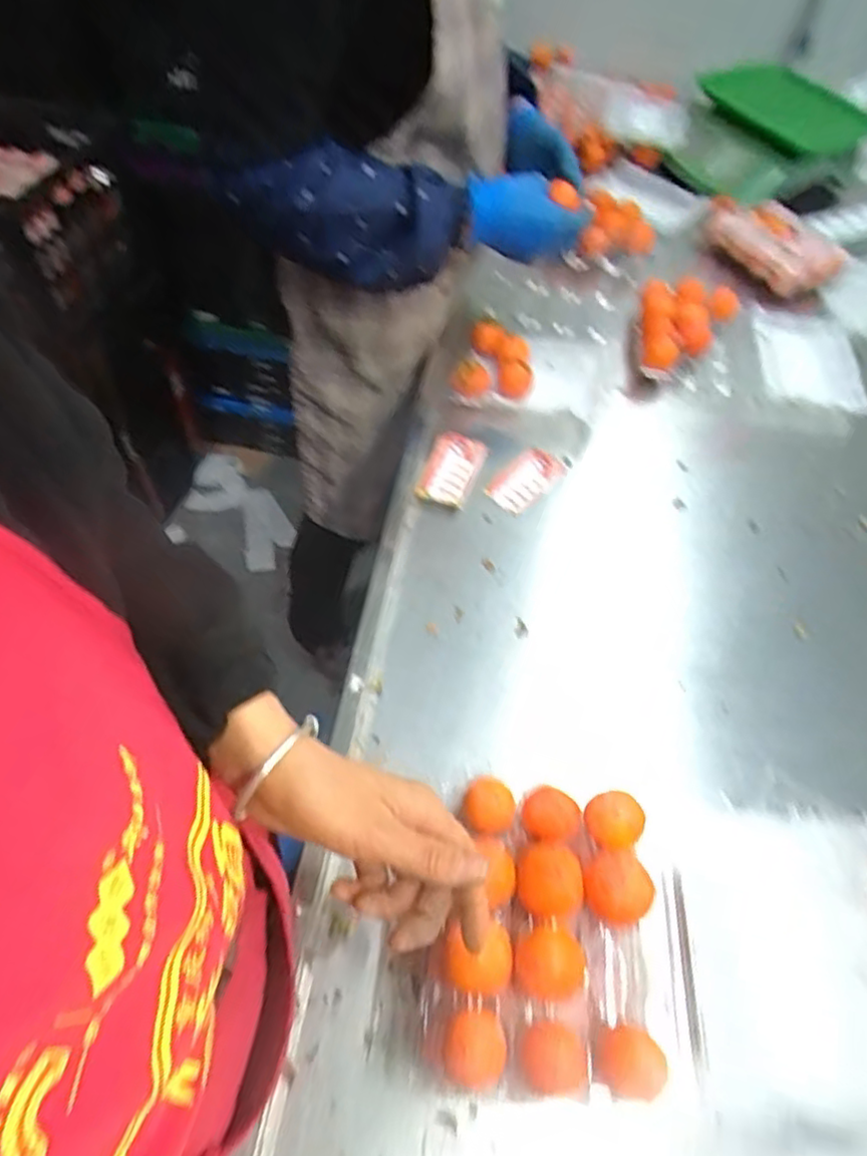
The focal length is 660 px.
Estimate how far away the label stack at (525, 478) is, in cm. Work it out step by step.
Endpoints: (497, 506), (552, 455)
True span ~ 8.7 cm
Span in the image = sqrt((552 - 497)**2 + (506 - 455)**2) = 75 px
Depth = focal length * true span / span in the image = 660 * 8.7 / 75 = 76.6 cm
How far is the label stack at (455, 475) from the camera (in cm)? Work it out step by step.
Endpoints: (465, 436), (435, 505)
True span ~ 8.6 cm
Span in the image = sqrt((465 - 435)**2 + (505 - 436)**2) = 75 px
Depth = focal length * true span / span in the image = 660 * 8.6 / 75 = 75.7 cm
